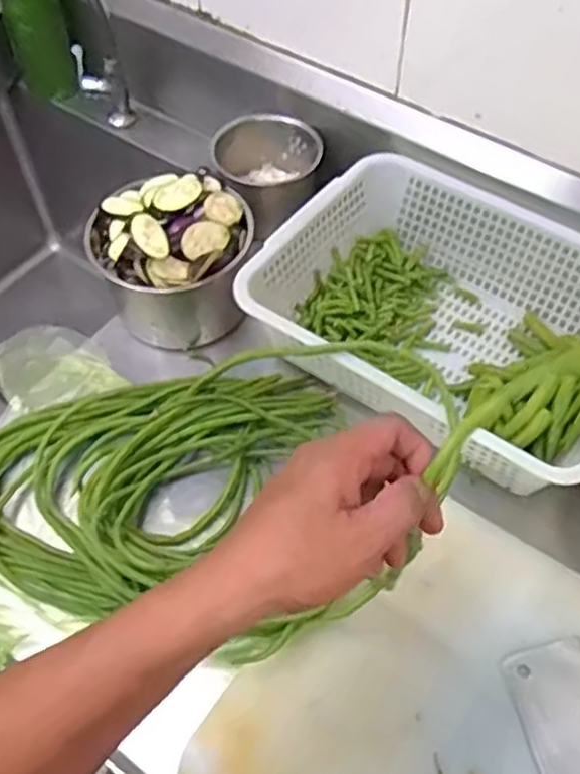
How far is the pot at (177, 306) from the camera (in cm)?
79.6
